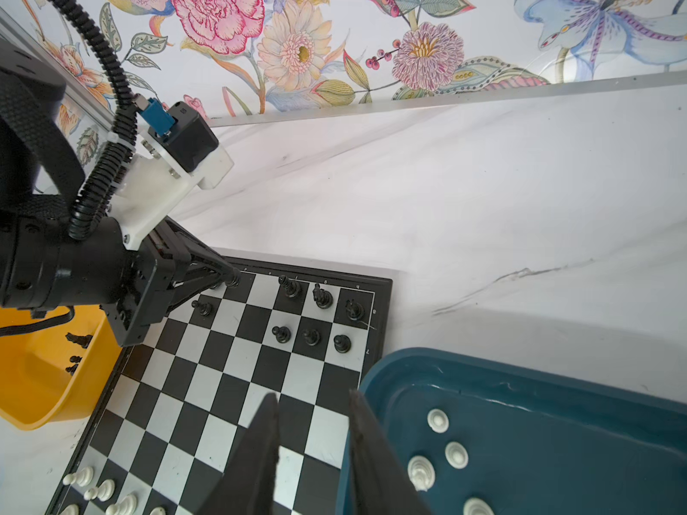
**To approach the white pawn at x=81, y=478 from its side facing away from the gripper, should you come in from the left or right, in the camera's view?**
left

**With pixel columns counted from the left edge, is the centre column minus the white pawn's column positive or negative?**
positive

